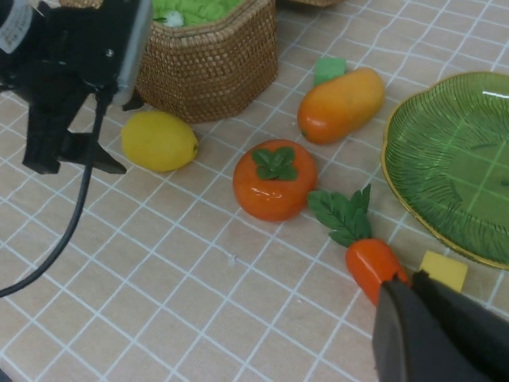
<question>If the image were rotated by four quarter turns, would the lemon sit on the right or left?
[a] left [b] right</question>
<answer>a</answer>
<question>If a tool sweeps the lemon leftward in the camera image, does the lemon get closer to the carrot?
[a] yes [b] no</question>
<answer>b</answer>
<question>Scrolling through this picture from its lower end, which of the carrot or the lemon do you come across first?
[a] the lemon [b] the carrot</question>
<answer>b</answer>
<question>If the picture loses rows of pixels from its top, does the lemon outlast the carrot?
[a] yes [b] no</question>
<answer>b</answer>
